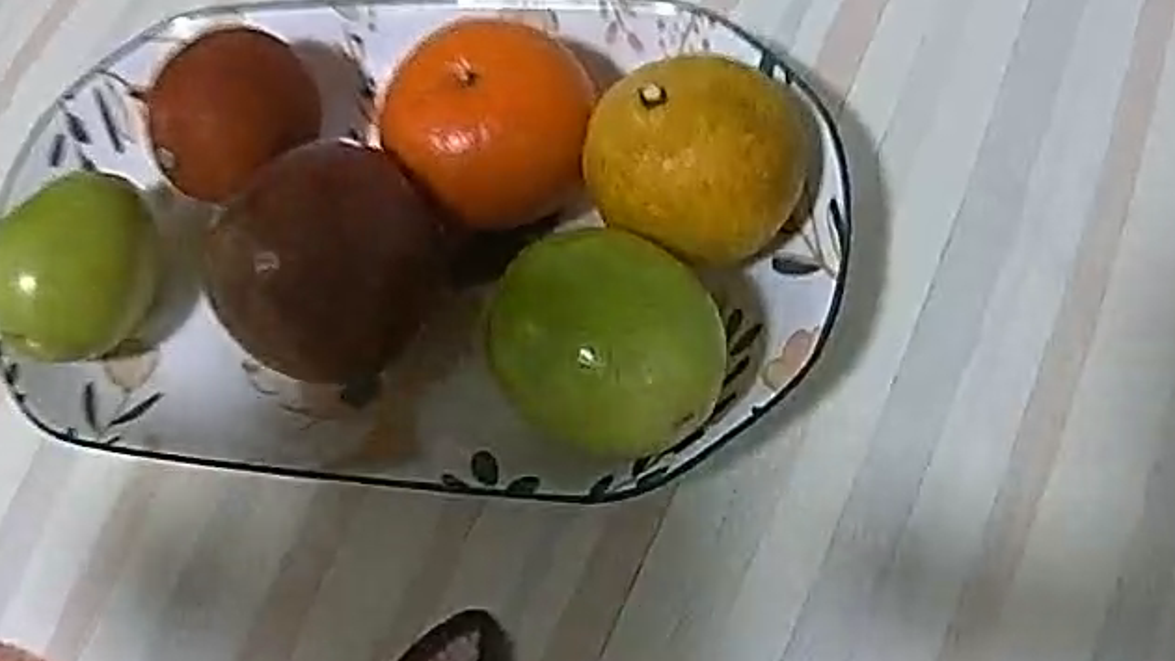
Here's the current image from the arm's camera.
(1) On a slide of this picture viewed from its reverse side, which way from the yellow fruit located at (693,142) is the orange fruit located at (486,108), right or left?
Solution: right
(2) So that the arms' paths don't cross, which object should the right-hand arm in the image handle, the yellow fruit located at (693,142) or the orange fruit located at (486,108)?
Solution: the yellow fruit
